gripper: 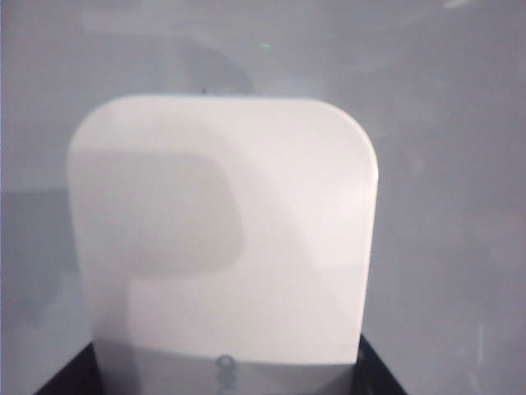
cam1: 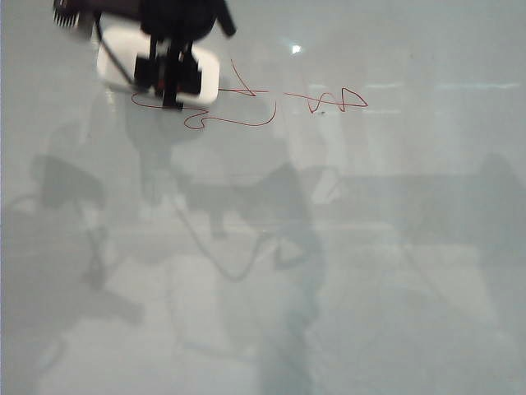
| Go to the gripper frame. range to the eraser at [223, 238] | 7.9 cm |
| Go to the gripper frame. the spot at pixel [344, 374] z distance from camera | 8.5 cm |
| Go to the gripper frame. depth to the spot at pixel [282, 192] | 7.8 cm |
